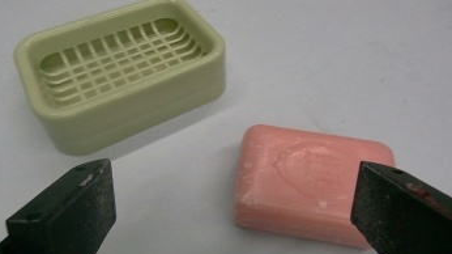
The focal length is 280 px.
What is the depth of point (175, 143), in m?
0.178
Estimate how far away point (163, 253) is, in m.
0.142
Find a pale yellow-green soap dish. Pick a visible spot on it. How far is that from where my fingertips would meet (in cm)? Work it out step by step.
Where the fingertips would meet: pixel (230, 176), depth ≈ 11.4 cm
Pale yellow-green soap dish: pixel (120, 68), depth ≈ 19.0 cm
Ahead = object depth - fingertip depth = 19.0 - 11.4 = 7.6 cm
Right of the fingertips ≈ -6.7 cm
Down from the fingertips ≈ -6.7 cm
Total distance = sqrt(ahead^2 + right^2 + down^2) = sqrt(7.6^2 + (-6.7)^2 + (-6.7)^2) = 12.1 cm
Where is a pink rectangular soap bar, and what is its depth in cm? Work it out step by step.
Position in the image: (299, 165)
Edge pixels: (303, 236), (321, 134)
Size in the image = sqrt((321 - 303)^2 + (236 - 134)^2) = 104 px
True size ≈ 5.1 cm
Distance from the camera = focal length * true size / size in the image = 280 * 5.1 / 104 = 13.7 cm
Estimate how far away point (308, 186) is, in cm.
13.0
